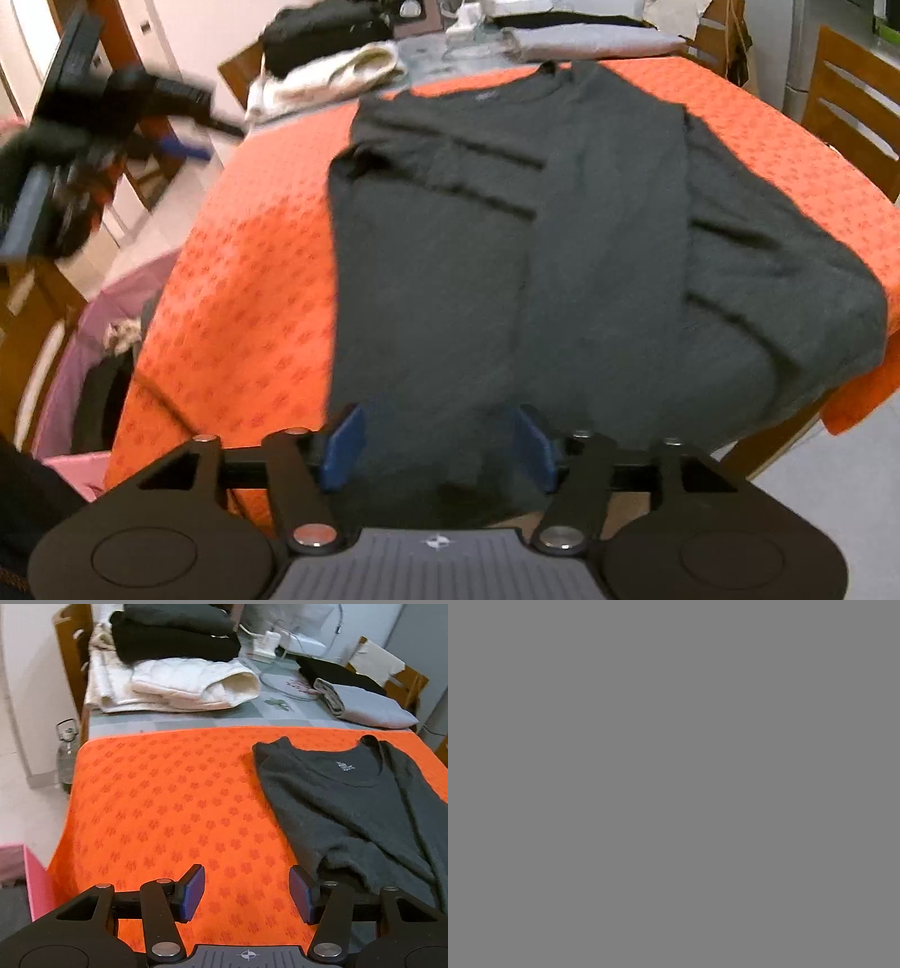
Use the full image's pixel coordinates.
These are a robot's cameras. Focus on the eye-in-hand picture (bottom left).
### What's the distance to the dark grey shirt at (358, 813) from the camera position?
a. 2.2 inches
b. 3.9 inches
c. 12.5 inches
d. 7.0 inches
c. 12.5 inches

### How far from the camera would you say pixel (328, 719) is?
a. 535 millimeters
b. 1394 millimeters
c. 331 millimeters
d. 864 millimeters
a. 535 millimeters

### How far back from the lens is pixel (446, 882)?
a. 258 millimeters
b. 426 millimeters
a. 258 millimeters

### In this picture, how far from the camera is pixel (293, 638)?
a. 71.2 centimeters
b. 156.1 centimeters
a. 71.2 centimeters

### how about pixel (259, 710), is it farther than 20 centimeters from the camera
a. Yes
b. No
a. Yes

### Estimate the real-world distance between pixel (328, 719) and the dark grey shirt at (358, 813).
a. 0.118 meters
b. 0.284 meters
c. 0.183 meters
b. 0.284 meters

